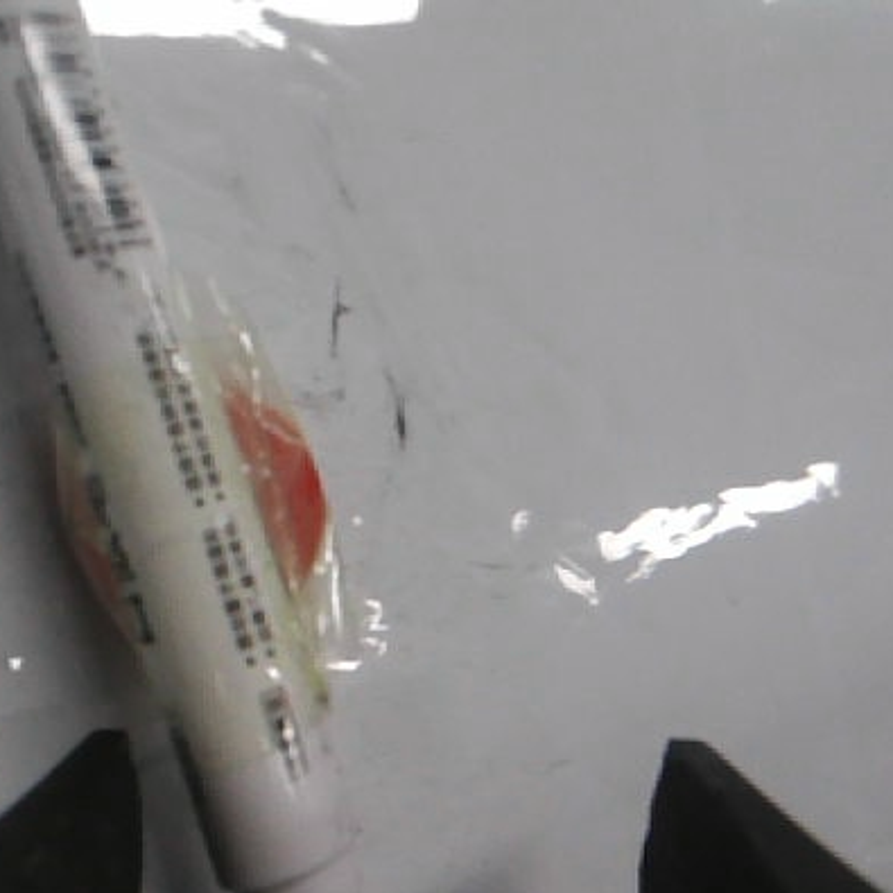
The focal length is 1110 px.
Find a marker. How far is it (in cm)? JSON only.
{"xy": [191, 498], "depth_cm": 11.7}
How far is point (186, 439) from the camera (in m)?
0.12
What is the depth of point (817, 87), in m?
0.19
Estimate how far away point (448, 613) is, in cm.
15.4
